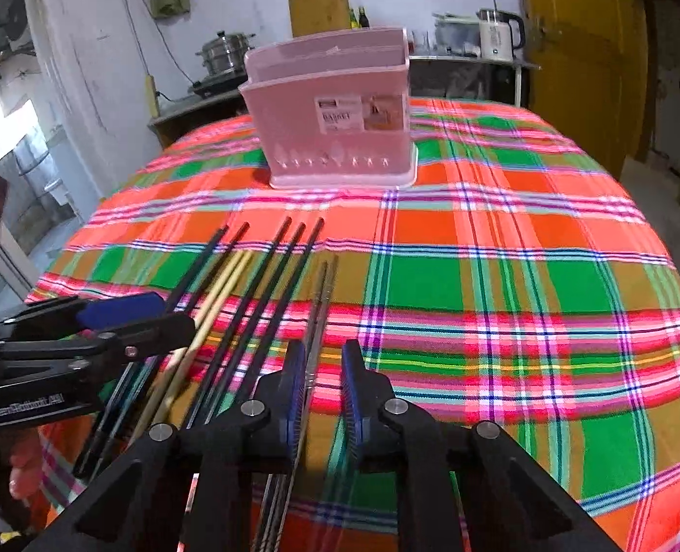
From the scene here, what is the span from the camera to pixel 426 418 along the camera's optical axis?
0.237ft

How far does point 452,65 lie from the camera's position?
3.806 feet

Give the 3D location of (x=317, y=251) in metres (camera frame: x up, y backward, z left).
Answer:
(0.017, -0.212, 0.016)

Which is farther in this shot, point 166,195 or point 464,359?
point 166,195

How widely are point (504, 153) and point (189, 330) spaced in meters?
0.341

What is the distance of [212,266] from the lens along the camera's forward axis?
8.63 inches

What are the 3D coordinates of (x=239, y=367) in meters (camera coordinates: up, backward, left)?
(-0.052, -0.156, 0.056)

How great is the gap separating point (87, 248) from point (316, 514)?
394 mm

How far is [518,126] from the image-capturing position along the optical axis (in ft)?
1.070

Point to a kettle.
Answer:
(498, 36)

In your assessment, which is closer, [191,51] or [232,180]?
[232,180]

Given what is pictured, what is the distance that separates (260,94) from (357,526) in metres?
0.297

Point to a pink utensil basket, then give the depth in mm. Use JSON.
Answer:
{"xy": [337, 114], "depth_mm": 219}

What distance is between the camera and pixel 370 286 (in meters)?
0.183

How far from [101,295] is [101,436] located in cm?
15.1

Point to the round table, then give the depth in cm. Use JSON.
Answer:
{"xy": [542, 289], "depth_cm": 15.7}

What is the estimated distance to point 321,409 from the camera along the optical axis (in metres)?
0.134

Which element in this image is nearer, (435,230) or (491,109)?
(435,230)

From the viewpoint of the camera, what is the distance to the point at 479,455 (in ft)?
0.193

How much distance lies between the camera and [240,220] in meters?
0.255
